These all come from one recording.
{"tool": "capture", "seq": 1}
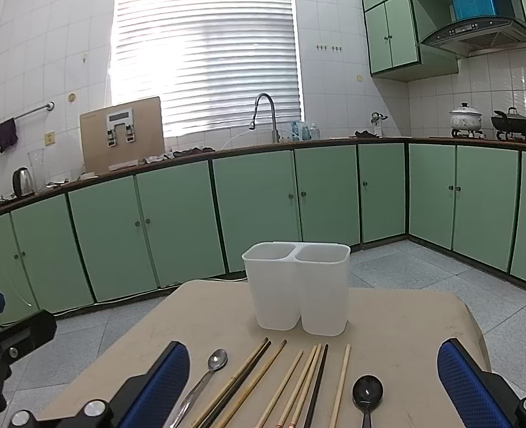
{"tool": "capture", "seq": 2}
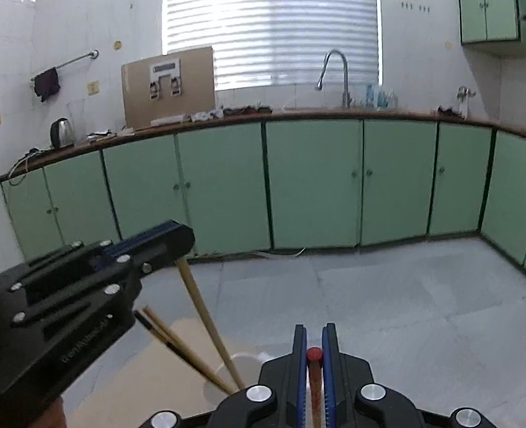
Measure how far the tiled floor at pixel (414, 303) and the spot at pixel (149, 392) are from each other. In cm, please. 120.2 centimetres.
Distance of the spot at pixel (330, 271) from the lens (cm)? 154.1 centimetres.
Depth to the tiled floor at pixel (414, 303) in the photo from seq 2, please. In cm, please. 121.5 centimetres.
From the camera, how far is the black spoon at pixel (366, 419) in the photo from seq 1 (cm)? 25.1 centimetres.
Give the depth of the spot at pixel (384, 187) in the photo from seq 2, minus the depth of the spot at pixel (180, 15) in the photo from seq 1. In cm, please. -41.7 centimetres.
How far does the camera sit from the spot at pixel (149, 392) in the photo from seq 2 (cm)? 38.1 centimetres.
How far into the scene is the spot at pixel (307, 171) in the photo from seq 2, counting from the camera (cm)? 153.0 centimetres.
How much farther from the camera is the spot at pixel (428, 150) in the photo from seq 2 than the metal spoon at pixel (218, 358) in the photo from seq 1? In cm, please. 109.9 centimetres.
